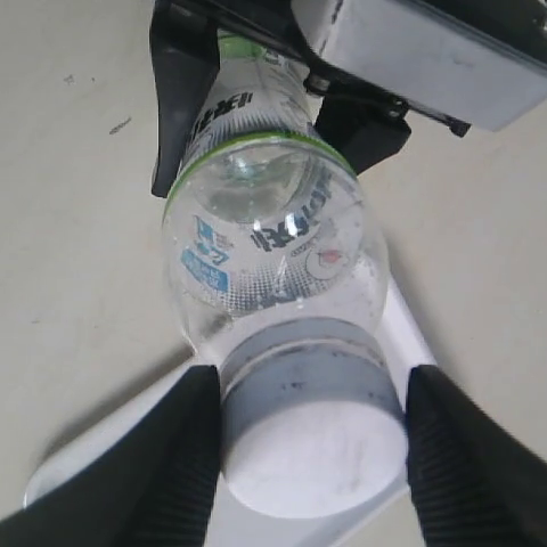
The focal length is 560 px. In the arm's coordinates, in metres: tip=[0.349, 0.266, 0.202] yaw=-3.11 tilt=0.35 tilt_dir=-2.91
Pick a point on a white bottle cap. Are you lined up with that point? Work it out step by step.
White bottle cap: pixel (312, 446)
Going straight down, the gripper lands at: (173, 202)
Offset right in the picture: about -0.010 m, ignoring height (the point only appears right of the landing spot because of the viewpoint)
Offset up in the picture: about 0.008 m, ignoring height (the point only appears below the landing spot because of the viewpoint)
Picture right, in the arm's axes = (cos(yaw), sin(yaw)) = (cos(-3.11), sin(-3.11)) = (-1.000, -0.032)
Picture up, in the arm's axes = (-sin(yaw), cos(yaw)) = (0.032, -1.000)
Move = offset right * picture right + offset up * picture up = -0.010 * (-1.000, -0.032) + 0.008 * (0.032, -1.000) = (0.010, -0.008) m
Goal = tip + move = (0.349, 0.266) + (0.010, -0.008) = (0.359, 0.258) m
Distance to move = sqrt(0.010^2 + (-0.008)^2) = 0.013 m
Lined up (within 0.02 m)? 0.013 < 0.02, so yes
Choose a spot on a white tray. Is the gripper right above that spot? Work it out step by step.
White tray: pixel (73, 458)
Going straight down, the gripper lands at: (173, 202)
Offset right in the picture: about -0.065 m
Offset up in the picture: about -0.148 m
Picture right, in the arm's axes = (cos(yaw), sin(yaw)) = (cos(-3.11), sin(-3.11)) = (-1.000, -0.032)
Picture up, in the arm's axes = (-sin(yaw), cos(yaw)) = (0.032, -1.000)
Move = offset right * picture right + offset up * picture up = -0.065 * (-1.000, -0.032) + (-0.148) * (0.032, -1.000) = (0.060, 0.150) m
Goal = tip + move = (0.349, 0.266) + (0.060, 0.150) = (0.409, 0.416) m
Distance to move = sqrt(0.060^2 + 0.150^2) = 0.162 m
Lined up (within 0.02 m)? 0.162 >= 0.02, so no
